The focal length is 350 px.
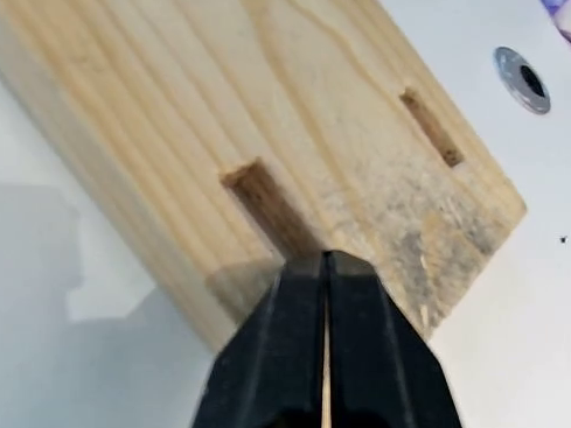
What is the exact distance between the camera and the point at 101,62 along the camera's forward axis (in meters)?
0.105

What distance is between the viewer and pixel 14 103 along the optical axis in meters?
0.113

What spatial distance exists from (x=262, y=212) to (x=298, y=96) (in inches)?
1.76

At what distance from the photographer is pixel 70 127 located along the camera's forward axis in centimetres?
10.1

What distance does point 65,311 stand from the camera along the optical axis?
0.099 meters

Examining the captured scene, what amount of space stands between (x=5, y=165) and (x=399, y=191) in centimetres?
12.0

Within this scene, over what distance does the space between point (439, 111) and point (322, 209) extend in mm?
82

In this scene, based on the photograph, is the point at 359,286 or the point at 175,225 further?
the point at 175,225

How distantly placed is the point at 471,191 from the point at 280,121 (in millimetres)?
83

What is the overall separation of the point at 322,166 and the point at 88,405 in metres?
0.095

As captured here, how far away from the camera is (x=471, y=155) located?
0.150 meters

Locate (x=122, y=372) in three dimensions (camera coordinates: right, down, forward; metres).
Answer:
(-0.045, 0.044, 0.098)

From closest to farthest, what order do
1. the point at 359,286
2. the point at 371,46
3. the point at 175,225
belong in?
1. the point at 359,286
2. the point at 175,225
3. the point at 371,46

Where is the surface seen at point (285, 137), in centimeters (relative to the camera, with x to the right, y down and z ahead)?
(0.0, -2.5, 11.9)

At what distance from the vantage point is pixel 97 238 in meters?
0.107

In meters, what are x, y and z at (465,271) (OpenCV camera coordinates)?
(0.065, 0.021, 0.122)

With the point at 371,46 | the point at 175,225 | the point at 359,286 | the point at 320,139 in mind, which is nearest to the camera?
the point at 359,286

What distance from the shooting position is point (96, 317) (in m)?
0.101

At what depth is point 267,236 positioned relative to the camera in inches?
4.26

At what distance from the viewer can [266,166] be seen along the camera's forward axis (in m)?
0.112

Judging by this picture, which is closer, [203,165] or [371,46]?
[203,165]

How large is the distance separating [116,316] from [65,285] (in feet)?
0.051

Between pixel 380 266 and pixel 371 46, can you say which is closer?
pixel 380 266
